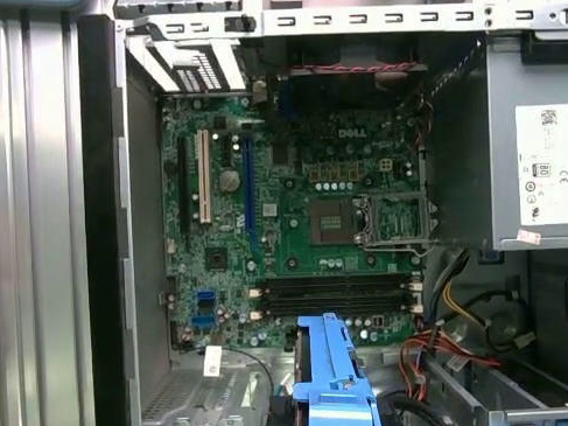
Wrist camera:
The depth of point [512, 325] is 44 cm.
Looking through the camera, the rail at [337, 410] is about 12 cm away.
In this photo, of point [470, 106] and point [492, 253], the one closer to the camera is point [470, 106].
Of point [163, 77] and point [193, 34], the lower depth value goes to point [193, 34].
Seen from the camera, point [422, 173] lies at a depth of 44 cm.
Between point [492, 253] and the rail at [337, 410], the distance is 38 cm.
